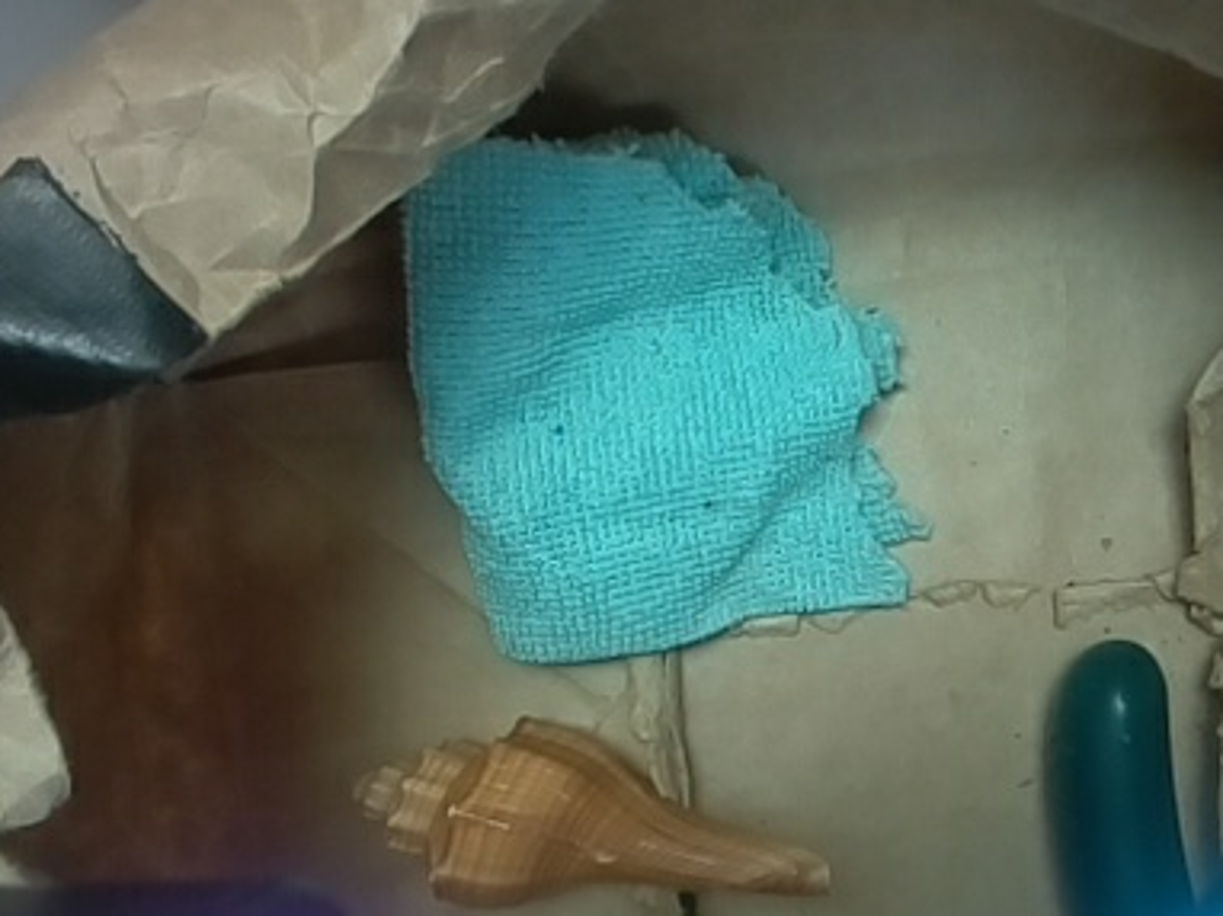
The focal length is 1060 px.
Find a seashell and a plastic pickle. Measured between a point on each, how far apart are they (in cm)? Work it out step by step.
Seashell: pixel (581, 821), depth ≈ 18.1 cm
Plastic pickle: pixel (1115, 815), depth ≈ 18.9 cm
Difference in the image plane ≈ 9.5 cm
Depth difference = 18.9 - 18.1 = 0.8 cm
Straight-line distance = √(difference in the image plane² + depth difference²) = √(9.5² + 0.8²) = 9.5 cm
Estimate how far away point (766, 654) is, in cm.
20.5
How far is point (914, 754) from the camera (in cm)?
20.6
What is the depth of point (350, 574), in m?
0.205
